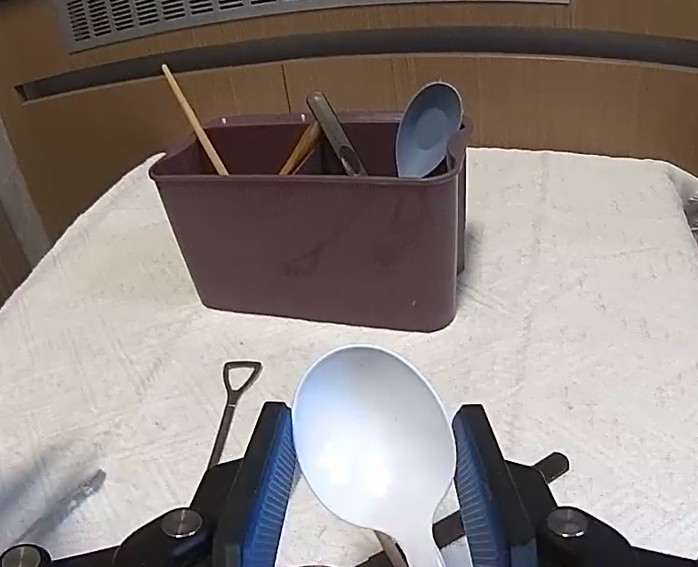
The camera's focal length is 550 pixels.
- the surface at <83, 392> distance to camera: 12.8 inches
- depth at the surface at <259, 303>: 14.0 inches
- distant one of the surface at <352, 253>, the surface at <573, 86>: the surface at <573, 86>
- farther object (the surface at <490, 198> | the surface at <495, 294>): the surface at <490, 198>
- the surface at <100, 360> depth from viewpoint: 13.7 inches
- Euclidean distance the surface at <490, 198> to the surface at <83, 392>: 13.6 inches
